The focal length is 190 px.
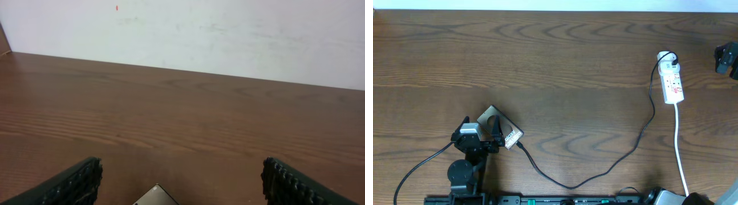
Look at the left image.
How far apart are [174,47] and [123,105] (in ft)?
0.867

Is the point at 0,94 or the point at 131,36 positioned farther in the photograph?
the point at 131,36

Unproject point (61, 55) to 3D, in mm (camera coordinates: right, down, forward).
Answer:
(-399, -152, 598)

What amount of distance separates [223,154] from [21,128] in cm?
36.2

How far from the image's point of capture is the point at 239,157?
32.4 centimetres

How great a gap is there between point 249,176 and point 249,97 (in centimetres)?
26.8

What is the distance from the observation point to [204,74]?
2.004 ft

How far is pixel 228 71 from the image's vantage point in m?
0.622

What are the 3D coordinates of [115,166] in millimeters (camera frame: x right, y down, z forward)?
(-105, 97, 282)

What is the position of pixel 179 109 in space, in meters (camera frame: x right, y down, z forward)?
(-0.009, 0.017, 0.426)

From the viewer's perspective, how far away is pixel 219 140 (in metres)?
0.355

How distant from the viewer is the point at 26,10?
52.5 cm

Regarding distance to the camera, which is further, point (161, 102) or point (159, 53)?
point (159, 53)

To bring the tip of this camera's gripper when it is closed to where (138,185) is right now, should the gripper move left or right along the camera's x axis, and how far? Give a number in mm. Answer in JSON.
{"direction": "left", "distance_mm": 62}

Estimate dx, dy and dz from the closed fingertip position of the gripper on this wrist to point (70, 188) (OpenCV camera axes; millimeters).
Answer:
(-42, -1, -25)

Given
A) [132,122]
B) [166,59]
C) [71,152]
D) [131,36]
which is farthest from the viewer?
[166,59]

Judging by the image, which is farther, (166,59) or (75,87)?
(166,59)

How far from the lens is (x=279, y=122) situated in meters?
0.427

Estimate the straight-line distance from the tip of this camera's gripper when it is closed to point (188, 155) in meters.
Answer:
0.228

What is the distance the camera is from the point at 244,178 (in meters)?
0.288

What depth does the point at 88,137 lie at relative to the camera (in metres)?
0.324

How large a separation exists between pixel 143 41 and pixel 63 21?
0.784ft

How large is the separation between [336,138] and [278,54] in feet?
0.992

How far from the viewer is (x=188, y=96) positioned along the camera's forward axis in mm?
485

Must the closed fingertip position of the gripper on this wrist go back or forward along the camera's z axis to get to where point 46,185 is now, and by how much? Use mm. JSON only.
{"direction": "back", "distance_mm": 30}

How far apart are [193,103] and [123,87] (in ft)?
0.611

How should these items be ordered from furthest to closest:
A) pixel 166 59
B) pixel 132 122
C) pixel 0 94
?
1. pixel 166 59
2. pixel 0 94
3. pixel 132 122
